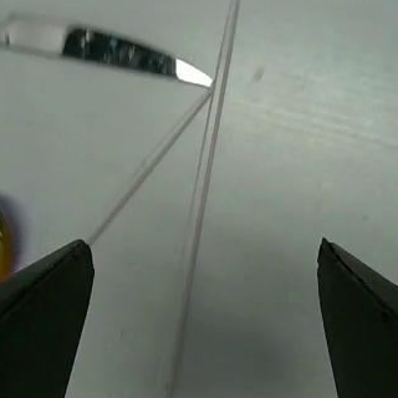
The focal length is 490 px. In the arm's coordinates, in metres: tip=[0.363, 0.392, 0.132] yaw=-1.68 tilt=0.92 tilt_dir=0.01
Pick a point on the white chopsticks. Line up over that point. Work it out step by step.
White chopsticks: pixel (209, 143)
Spot straight below the gripper: (243, 237)
Offset right in the picture ≈ -0.018 m
Offset up in the picture ≈ 0.049 m
Picture right, in the arm's axes = (cos(yaw), sin(yaw)) = (cos(-1.68), sin(-1.68)) = (-0.109, -0.994)
Picture up, in the arm's axes = (-sin(yaw), cos(yaw)) = (0.994, -0.109)
Move = offset right × picture right + offset up × picture up = -0.018 × (-0.109, -0.994) + 0.049 × (0.994, -0.109) = (0.051, 0.013) m
New position = tip + move = (0.363, 0.392) + (0.051, 0.013) = (0.414, 0.405) m
Distance to move = √(0.051² + 0.013²) = 0.053 m
Lined up to begin with (within 0.02 m)? 0.053 ≥ 0.02, so no
